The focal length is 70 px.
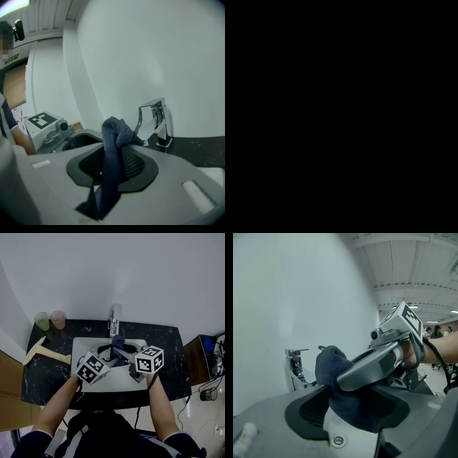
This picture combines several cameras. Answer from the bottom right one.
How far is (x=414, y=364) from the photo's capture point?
0.10 meters

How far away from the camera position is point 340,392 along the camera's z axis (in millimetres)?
81

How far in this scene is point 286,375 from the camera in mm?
221

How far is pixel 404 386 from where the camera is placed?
103mm

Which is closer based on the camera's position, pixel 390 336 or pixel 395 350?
pixel 395 350

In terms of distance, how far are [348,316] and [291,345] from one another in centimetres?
53.9

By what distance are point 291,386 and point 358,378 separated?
0.978 feet

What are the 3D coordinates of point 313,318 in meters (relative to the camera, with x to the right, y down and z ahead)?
(-0.153, -0.128, 0.334)

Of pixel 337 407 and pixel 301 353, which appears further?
pixel 301 353

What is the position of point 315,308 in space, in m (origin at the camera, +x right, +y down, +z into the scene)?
(-0.149, -0.188, 0.340)

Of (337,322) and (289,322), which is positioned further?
(337,322)

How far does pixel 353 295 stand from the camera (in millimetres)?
745

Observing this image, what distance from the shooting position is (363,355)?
15.7 centimetres

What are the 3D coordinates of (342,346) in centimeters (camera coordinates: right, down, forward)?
(-2.4, 0.9, 56.0)

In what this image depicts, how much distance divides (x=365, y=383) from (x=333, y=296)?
549 mm

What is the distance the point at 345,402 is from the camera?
7.9cm

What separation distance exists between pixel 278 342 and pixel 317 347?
0.17 m

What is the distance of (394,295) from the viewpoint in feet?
7.86

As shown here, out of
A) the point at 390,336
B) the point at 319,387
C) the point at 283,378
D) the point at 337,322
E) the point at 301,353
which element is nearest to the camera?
the point at 319,387

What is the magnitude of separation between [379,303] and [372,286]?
142.8 cm

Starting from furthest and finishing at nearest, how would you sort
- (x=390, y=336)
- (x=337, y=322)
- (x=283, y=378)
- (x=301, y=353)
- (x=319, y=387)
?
(x=337, y=322)
(x=301, y=353)
(x=283, y=378)
(x=390, y=336)
(x=319, y=387)

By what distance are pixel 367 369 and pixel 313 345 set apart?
0.31 m

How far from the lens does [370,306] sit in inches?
60.95
